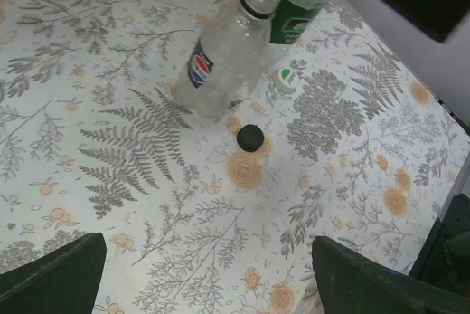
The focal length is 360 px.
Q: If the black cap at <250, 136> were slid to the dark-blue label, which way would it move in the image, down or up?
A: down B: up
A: B
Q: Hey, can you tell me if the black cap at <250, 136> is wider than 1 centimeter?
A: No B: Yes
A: B
